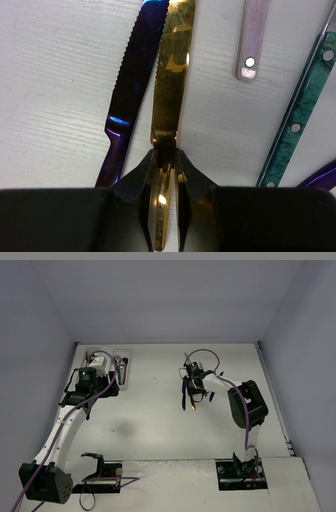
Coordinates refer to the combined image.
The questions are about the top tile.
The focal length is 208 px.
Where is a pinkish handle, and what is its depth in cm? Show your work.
Position in the image: (252, 36)
Opposite edges: (239, 38), (262, 41)
Size in pixels = √((262 − 239)² + (41 − 38)²) = 23 px
True size ≈ 1.3 cm
Distance from the camera = focal length × true size / size in pixels = 208 × 1.3 / 23 = 11.8 cm
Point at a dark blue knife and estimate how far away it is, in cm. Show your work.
Position in the image: (134, 79)
Opposite edges: (114, 88), (143, 96)
Size in pixels = √((143 − 114)² + (96 − 88)²) = 30 px
True size ≈ 1.9 cm
Distance from the camera = focal length × true size / size in pixels = 208 × 1.9 / 30 = 13.2 cm
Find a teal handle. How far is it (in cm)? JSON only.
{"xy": [299, 115], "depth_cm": 13.1}
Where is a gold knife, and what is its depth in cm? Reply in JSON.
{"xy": [170, 79], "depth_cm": 12.7}
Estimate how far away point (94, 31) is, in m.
0.122
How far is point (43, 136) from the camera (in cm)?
14.7
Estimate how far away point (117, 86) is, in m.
0.132
